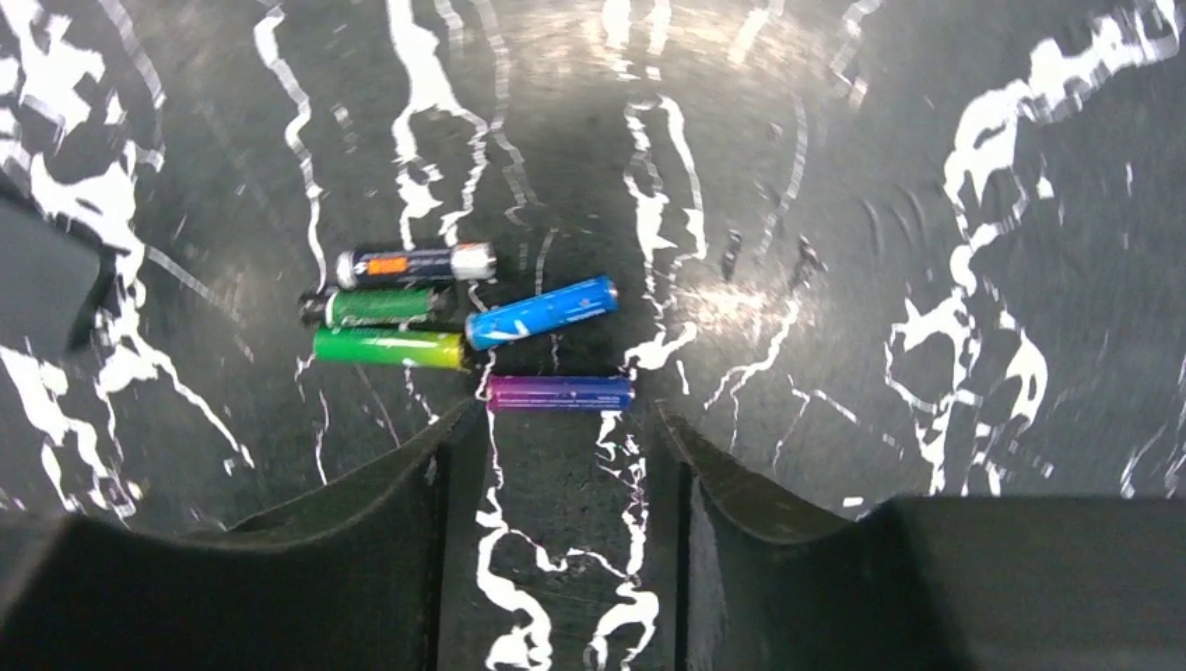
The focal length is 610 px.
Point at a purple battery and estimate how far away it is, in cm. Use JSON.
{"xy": [560, 393], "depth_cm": 18.0}
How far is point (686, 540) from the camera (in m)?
0.093
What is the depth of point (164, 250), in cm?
17.4
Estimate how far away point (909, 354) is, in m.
0.184
